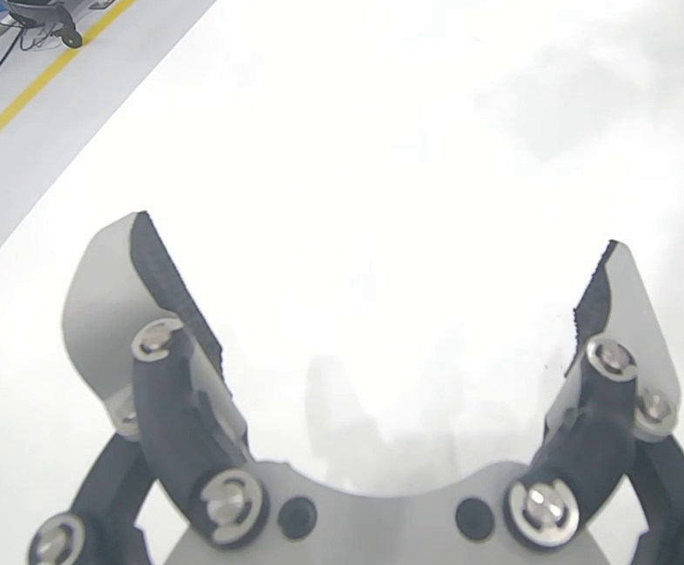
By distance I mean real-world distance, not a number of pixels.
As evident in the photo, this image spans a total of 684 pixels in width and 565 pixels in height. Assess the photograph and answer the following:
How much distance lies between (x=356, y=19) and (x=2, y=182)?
1496 millimetres

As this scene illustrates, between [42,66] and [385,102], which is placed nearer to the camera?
[385,102]

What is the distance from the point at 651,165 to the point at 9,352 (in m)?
0.426

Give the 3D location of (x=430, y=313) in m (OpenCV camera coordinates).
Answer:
(0.049, 0.017, 0.231)

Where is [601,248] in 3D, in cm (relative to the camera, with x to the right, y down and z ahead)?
(15.1, -1.9, 22.6)

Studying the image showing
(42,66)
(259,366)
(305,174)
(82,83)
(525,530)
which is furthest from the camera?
(42,66)

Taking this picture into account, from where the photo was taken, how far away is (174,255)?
0.937ft

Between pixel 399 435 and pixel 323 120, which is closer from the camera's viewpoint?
pixel 399 435

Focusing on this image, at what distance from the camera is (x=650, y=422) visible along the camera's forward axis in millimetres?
78

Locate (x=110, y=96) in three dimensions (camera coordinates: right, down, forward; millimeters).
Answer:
(-826, -656, 1479)

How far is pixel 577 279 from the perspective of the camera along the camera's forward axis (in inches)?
8.70

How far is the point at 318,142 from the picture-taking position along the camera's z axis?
0.307 m

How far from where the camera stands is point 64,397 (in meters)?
0.254

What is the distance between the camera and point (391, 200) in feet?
0.888

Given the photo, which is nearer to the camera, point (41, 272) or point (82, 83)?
point (41, 272)

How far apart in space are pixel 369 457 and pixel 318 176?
0.180 metres

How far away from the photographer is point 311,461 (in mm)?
211

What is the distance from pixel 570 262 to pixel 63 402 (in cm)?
29.7

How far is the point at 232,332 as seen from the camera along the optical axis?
0.251 meters

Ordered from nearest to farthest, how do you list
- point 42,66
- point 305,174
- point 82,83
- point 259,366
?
point 259,366
point 305,174
point 82,83
point 42,66

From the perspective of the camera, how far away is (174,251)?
0.287 meters
